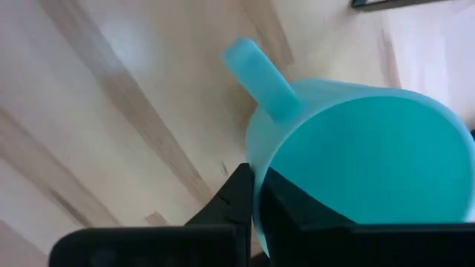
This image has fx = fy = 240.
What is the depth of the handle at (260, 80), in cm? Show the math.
Physical size ≈ 1.4 cm
Edges: (248, 91), (275, 68)
Apparent size = √((275 − 248)² + (91 − 68)²) = 35 px
Distance from the camera = focal length × physical size ÷ apparent size = 240 × 1.4 ÷ 35 = 9.6 cm
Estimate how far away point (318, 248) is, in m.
0.050
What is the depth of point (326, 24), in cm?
16.8
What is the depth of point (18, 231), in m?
0.173
